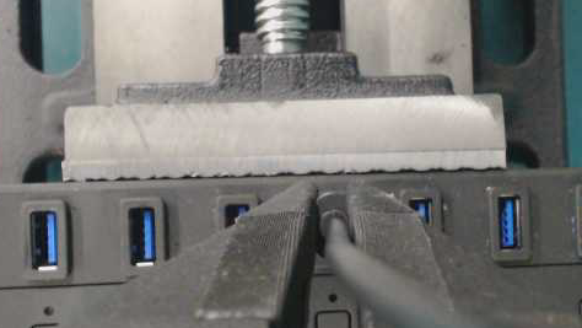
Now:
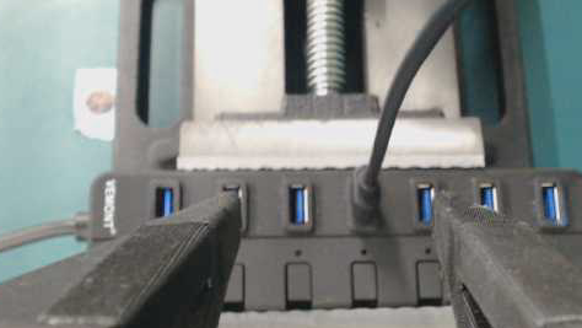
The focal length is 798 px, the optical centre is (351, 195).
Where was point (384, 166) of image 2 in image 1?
[364, 168]
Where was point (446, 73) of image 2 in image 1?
[454, 1]
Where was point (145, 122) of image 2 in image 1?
[35, 63]
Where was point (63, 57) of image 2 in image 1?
out of view
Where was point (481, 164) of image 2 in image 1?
[502, 162]
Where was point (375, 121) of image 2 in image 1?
[350, 98]
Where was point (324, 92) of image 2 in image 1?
[278, 48]
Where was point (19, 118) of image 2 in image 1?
out of view
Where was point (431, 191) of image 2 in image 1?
[429, 204]
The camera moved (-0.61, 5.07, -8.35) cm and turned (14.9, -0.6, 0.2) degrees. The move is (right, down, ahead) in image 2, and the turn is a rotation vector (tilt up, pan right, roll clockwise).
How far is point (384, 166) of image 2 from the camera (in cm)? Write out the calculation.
In image 1: (364, 168)
Lens distortion: small
Without the rotation = (364, 168) rotated by (-14.9, 0.6, -0.2) degrees = (373, 379)
Parallax in y = 379 - 166 = 213 px
Pixels from centre = 379 - 195 = 184 px
Depth = (focal length · move down - pixels from centre · move ahead) / parallax = (798 · 5.07 - 184 · (-8.35)) / 213 = (4045.86 - (-1536.4)) / 213 = 5582.26 / 213 = 26.2 cm
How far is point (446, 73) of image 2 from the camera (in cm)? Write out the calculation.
In image 1: (454, 1)
Lens distortion: small
Without the rotation = (454, 1) rotated by (-14.9, 0.6, -0.2) degrees = (459, 212)
Parallax in y = 212 - 73 = 139 px
Pixels from centre = 212 - 195 = 17 px
Depth = (focal length · move down - pixels from centre · move ahead) / parallax = (798 · 5.07 - 17 · (-8.35)) / 139 = (4045.86 - (-141.95)) / 139 = 4187.81 / 139 = 30.1 cm
